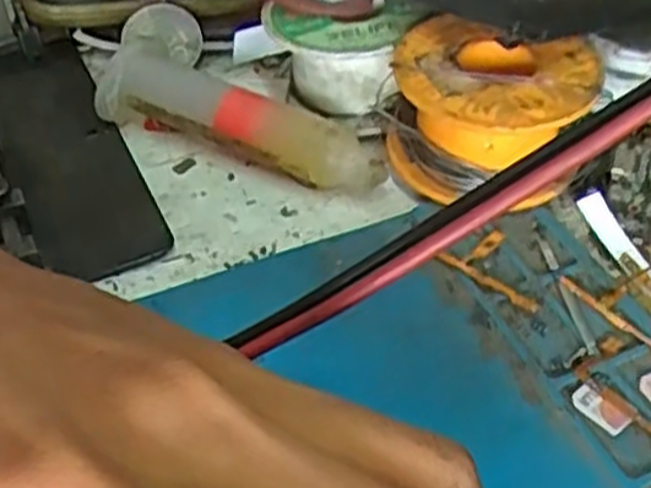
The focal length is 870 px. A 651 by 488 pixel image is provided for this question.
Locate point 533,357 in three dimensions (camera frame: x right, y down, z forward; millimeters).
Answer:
(48, 26, 202)

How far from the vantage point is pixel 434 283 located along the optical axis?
0.713ft

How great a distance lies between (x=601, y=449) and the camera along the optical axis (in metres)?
0.186

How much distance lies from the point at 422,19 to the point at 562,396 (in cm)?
11.4

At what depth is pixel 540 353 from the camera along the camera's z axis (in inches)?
8.01

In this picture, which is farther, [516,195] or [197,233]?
[197,233]

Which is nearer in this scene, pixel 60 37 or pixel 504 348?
pixel 504 348

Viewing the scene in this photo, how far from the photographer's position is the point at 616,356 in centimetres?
20.2

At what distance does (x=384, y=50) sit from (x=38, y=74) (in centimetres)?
12.3

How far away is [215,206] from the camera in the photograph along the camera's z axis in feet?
0.798

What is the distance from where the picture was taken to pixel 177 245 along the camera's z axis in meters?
0.230

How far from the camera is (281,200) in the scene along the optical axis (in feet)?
0.801

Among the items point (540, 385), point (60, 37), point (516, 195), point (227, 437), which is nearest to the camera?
point (227, 437)

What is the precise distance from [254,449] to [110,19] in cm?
21.2

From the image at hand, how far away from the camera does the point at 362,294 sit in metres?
0.170

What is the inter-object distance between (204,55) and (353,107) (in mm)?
59

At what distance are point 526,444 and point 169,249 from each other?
0.104 m

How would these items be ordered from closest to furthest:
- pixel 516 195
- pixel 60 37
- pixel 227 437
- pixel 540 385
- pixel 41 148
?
pixel 227 437 → pixel 516 195 → pixel 540 385 → pixel 41 148 → pixel 60 37

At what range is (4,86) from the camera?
11.27 inches

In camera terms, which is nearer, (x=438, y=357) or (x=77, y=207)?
(x=438, y=357)

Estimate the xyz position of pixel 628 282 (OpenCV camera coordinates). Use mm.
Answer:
(73, 10, 215)

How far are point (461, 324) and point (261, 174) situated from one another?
78 mm

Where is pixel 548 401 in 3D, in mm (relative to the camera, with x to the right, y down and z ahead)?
(49, 35, 194)
